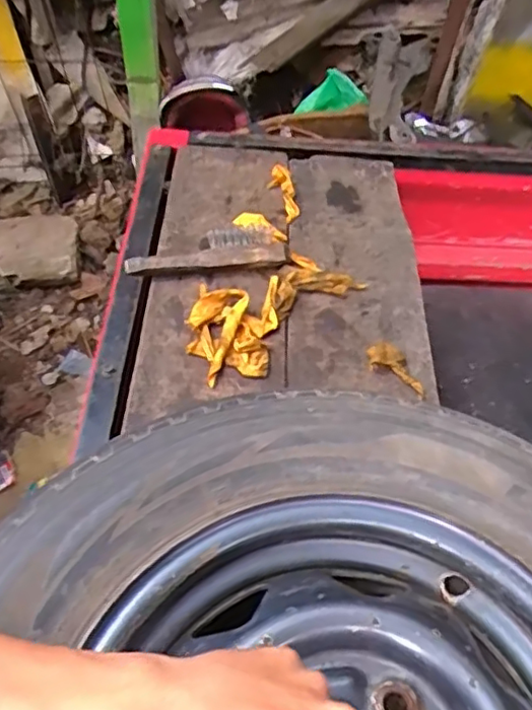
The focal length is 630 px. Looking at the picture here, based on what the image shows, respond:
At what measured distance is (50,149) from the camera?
73.78 inches

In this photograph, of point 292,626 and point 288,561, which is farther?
point 288,561

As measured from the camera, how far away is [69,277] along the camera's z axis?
187.1 cm

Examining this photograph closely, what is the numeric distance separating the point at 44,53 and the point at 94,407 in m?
1.314

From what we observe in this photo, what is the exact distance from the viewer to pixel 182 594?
424 millimetres

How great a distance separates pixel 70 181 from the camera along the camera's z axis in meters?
1.953

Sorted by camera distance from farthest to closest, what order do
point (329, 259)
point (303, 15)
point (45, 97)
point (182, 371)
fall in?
1. point (45, 97)
2. point (303, 15)
3. point (329, 259)
4. point (182, 371)

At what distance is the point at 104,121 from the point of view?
72.13 inches

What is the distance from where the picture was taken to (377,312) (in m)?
0.779

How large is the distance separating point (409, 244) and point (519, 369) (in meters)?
0.424

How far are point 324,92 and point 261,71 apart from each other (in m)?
0.298

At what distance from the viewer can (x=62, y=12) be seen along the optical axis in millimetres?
1664

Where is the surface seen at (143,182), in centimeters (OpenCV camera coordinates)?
(-19.4, -27.5, 102.2)

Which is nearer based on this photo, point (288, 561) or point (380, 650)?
point (380, 650)

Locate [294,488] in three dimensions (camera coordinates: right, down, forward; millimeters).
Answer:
(21, 98, 458)

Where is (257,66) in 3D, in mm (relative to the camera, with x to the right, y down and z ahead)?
(-22, -767, 1709)

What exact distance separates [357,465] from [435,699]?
16.1 centimetres

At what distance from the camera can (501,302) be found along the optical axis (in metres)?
1.261

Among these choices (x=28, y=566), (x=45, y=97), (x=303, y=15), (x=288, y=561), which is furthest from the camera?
(x=45, y=97)

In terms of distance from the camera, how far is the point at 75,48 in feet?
5.378

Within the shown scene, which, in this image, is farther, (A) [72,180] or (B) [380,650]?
(A) [72,180]

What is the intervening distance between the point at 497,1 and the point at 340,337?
1175 mm

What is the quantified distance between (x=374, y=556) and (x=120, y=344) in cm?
45.3
